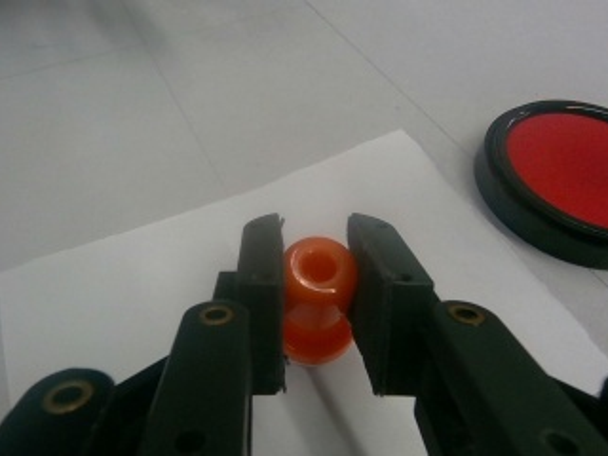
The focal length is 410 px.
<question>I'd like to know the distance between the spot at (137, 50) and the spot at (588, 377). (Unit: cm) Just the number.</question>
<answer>21.7</answer>
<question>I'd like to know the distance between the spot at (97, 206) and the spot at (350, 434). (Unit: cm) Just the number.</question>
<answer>10.9</answer>
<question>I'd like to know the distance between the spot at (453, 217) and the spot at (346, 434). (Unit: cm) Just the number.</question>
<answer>8.0</answer>
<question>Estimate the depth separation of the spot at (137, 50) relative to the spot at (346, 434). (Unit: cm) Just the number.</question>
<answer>9.0</answer>
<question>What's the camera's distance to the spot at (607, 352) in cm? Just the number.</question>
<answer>12.2</answer>
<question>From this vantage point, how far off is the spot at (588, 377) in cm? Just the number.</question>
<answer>11.7</answer>
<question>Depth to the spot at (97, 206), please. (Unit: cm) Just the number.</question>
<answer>14.0</answer>
